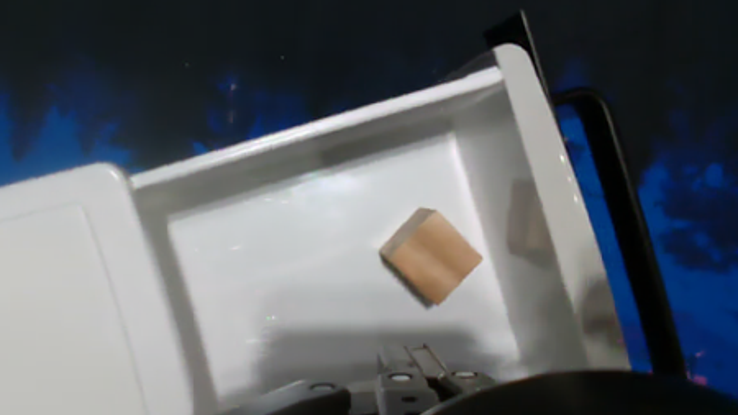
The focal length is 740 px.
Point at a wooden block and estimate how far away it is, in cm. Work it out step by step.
Pixel: (427, 251)
Edge pixels: (407, 278), (455, 229)
Span in pixels = √((455 - 407)² + (278 - 229)²) = 69 px
Physical span ≈ 2.9 cm
Distance = focal length · physical span / span in pixels = 740 · 2.9 / 69 = 31.1 cm
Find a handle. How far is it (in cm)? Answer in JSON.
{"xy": [579, 99], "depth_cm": 29.3}
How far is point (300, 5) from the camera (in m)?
0.447
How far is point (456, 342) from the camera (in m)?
0.347
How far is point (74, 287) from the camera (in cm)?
24.5
